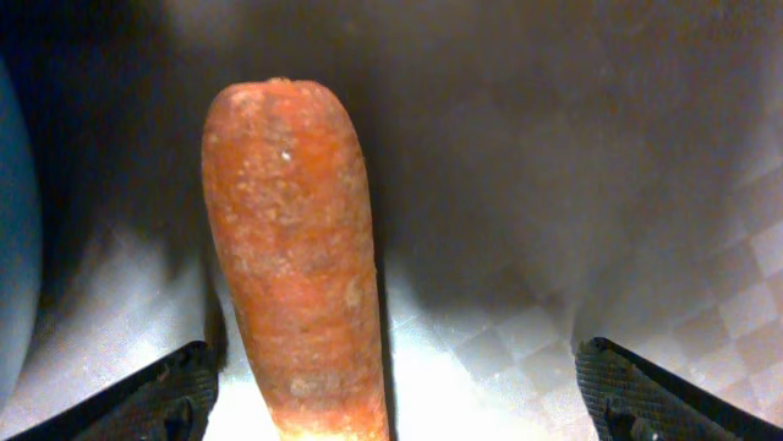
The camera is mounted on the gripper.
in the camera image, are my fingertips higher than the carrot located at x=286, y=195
no

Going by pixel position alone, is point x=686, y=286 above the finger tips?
yes

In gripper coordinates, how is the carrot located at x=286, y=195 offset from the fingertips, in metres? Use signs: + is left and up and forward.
0.015, 0.049, -0.014

